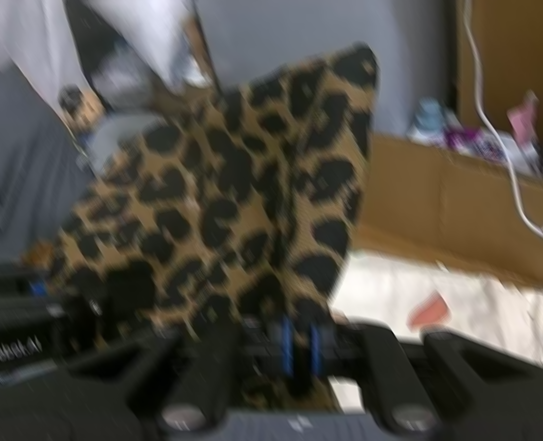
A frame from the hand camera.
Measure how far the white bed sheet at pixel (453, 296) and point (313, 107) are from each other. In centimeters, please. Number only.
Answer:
61.9
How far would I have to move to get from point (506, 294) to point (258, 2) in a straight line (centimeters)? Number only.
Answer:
72.1
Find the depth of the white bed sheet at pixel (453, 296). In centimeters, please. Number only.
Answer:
64.9
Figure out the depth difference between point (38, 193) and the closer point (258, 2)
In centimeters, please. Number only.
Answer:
13.1
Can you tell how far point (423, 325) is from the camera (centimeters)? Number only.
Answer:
63.3
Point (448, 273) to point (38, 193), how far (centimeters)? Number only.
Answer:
91.5
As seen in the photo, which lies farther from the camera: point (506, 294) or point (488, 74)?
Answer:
point (488, 74)
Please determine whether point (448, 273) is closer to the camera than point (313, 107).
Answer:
No.
